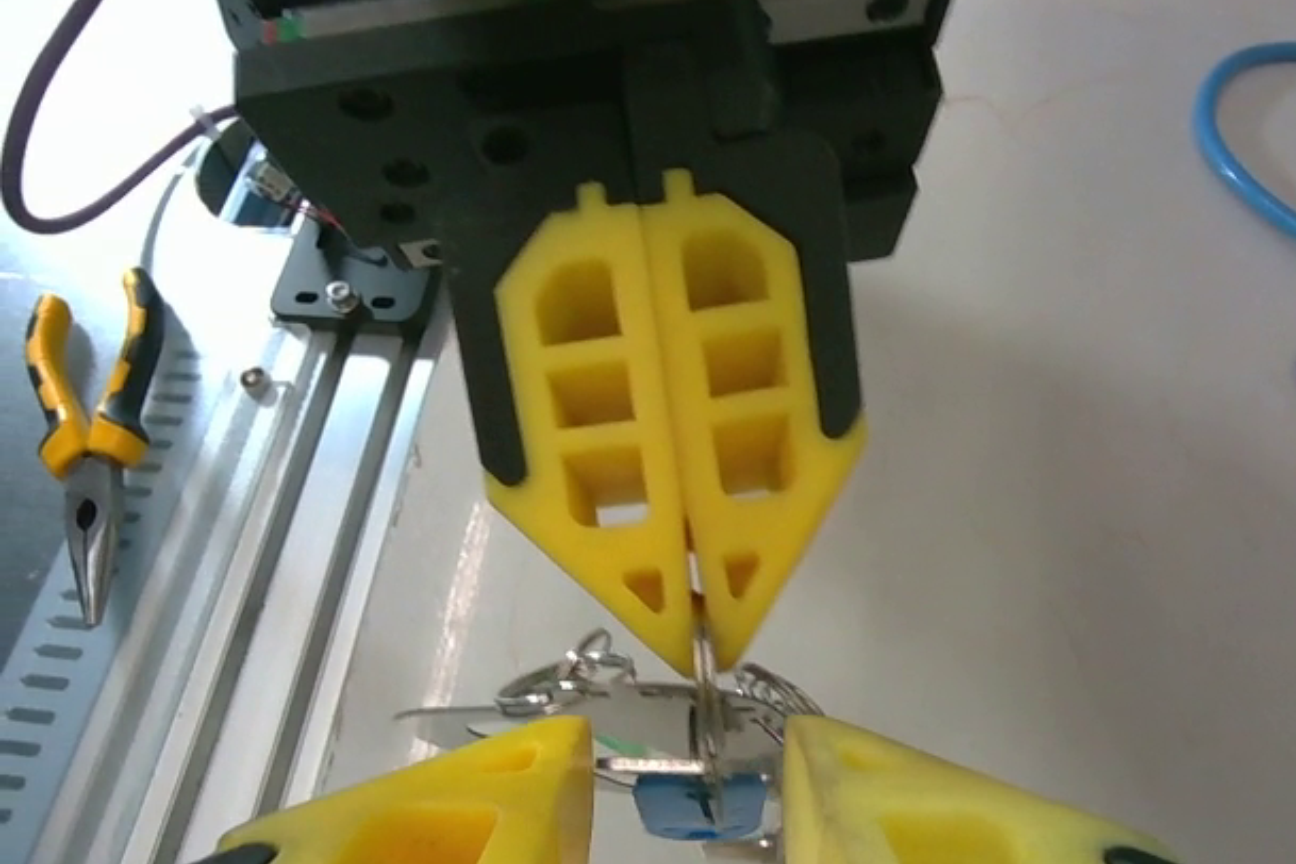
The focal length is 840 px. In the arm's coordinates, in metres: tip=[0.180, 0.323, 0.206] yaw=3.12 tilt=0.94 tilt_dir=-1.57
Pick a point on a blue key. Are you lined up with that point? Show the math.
Blue key: at (673, 805)
Where the gripper would land if lowered straight down: (691, 783)
Gap right in the picture ≈ -0.002 m
Gap up in the picture ≈ -0.002 m
Picture right, in the arm's axes = (cos(yaw), sin(yaw)) = (cos(3.12), sin(3.12)) = (-1.000, 0.022)
Picture up, in the arm's axes = (-sin(yaw), cos(yaw)) = (-0.022, -1.000)
Move = gap right × picture right + gap up × picture up = -0.002 × (-1.000, 0.022) + (-0.002) × (-0.022, -1.000) = (0.002, 0.002) m
New position = tip + move = (0.180, 0.323) + (0.002, 0.002) = (0.182, 0.325) m
Length of the move = √(0.002² + 0.002²) = 0.003 m
Lined up (within 0.02 m)? 0.003 < 0.02, so yes
